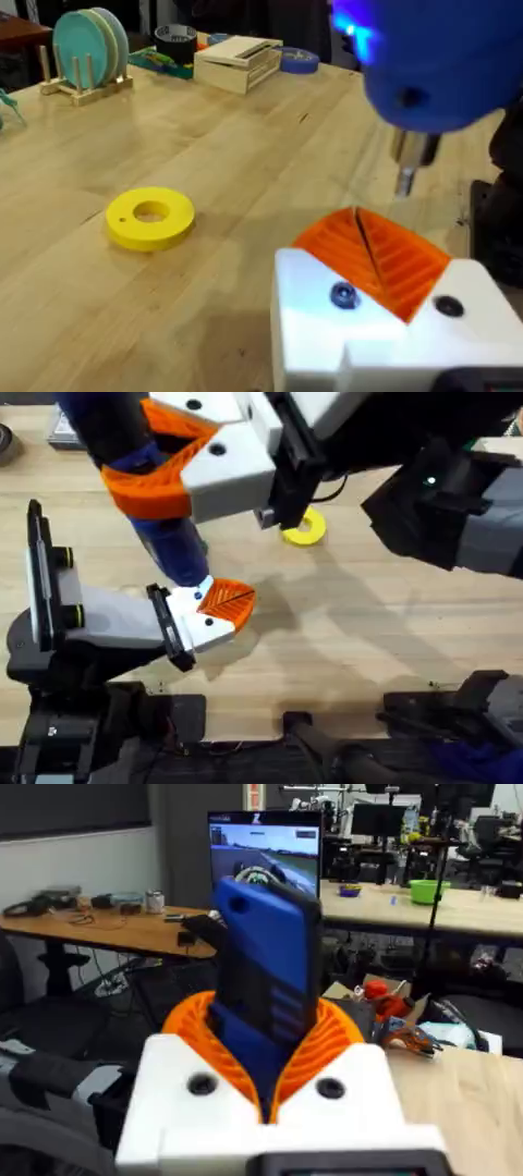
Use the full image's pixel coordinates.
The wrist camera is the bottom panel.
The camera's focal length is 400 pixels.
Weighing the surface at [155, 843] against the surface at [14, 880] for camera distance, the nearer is the surface at [14, 880].
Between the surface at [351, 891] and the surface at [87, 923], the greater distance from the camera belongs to the surface at [351, 891].
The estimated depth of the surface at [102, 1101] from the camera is 39 cm.
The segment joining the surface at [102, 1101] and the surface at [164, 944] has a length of 128 cm.
